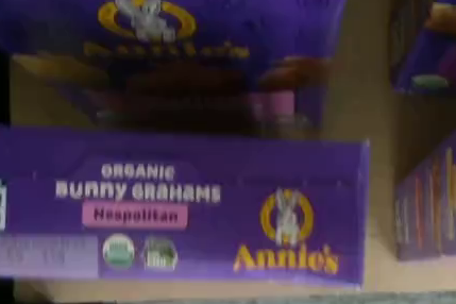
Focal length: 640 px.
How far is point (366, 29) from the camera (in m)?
0.403
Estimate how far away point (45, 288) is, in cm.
39.4
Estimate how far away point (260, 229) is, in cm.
18.9
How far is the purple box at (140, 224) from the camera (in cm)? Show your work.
True span ≈ 4.2 cm
Endpoints: (139, 279), (144, 140)
Span in pixels = sqrt((144 - 139)^2 + (279 - 140)^2) = 139 px
Depth = focal length * true span / span in pixels = 640 * 4.2 / 139 = 19.3 cm
